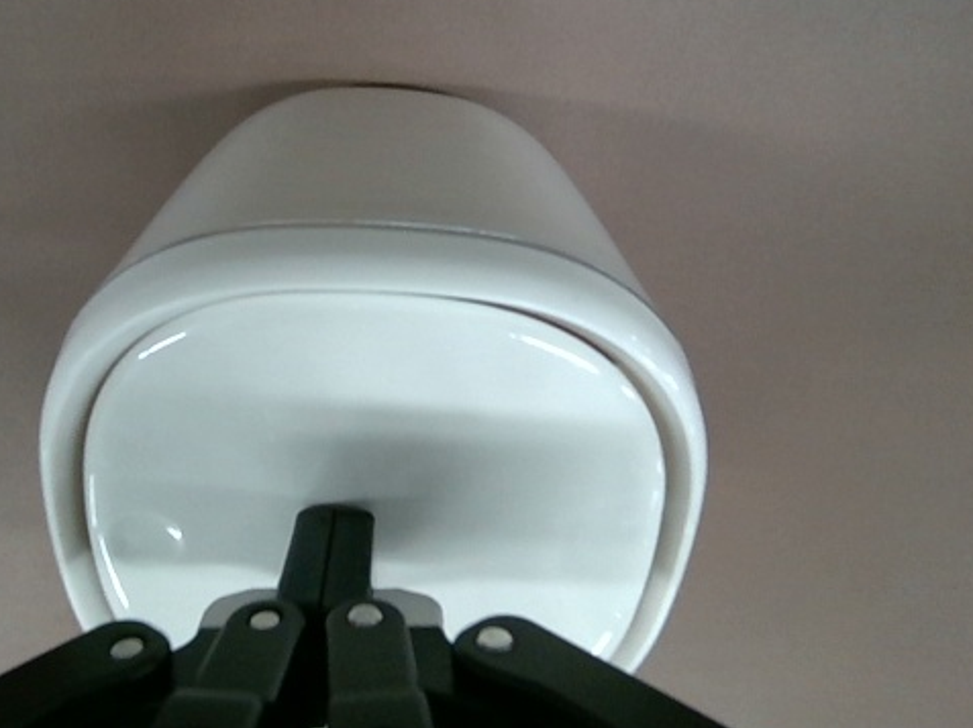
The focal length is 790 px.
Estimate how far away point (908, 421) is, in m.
0.31
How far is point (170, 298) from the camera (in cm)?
13.1
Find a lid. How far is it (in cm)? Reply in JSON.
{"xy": [500, 451], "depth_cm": 14.4}
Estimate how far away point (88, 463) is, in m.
0.15
